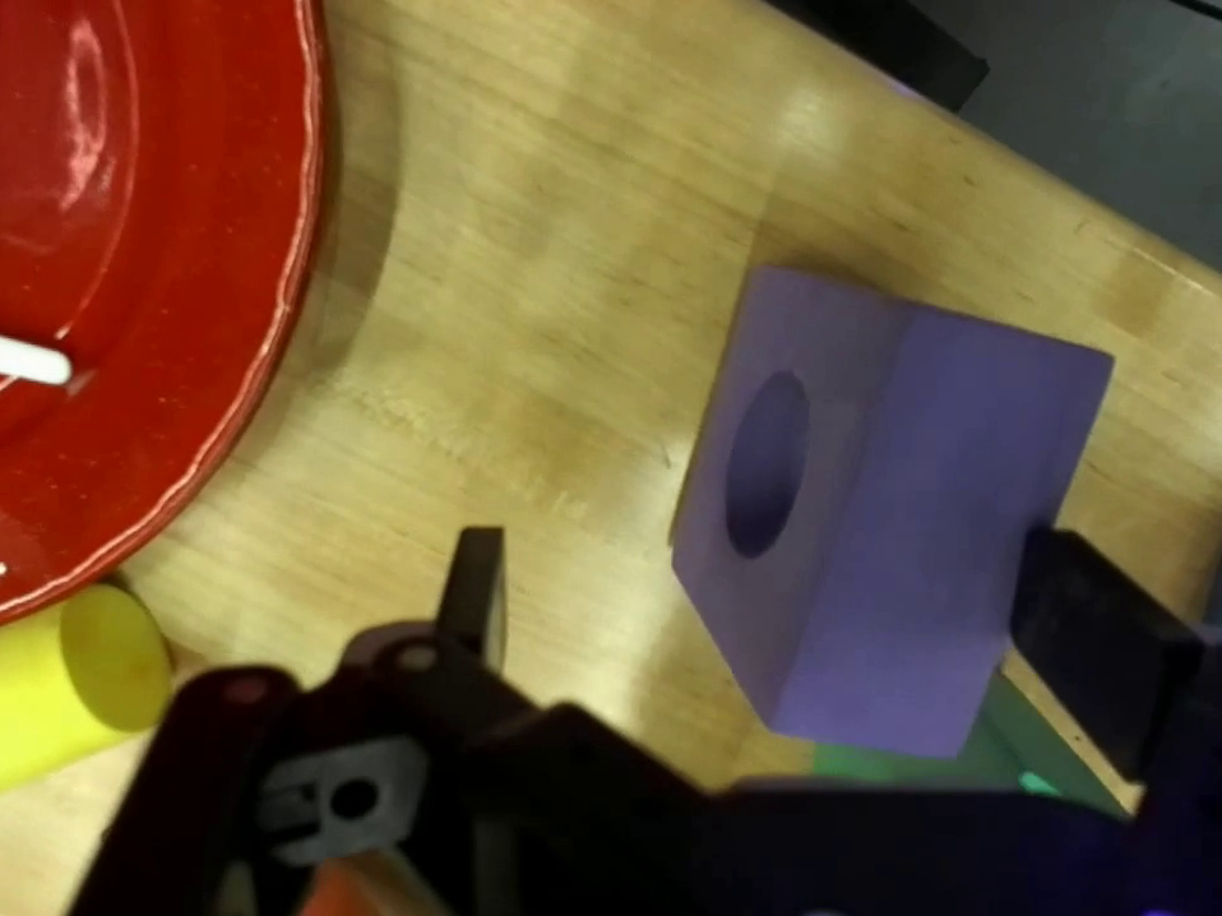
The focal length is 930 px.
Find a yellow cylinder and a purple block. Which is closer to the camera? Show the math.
Yellow cylinder: at (24, 697), depth ≈ 20.9 cm
Purple block: at (898, 422), depth ≈ 14.7 cm
Depths: 14.7 < 20.9
Closer: purple block
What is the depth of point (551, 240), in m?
0.217
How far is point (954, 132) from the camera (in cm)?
20.9
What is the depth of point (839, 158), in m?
0.211
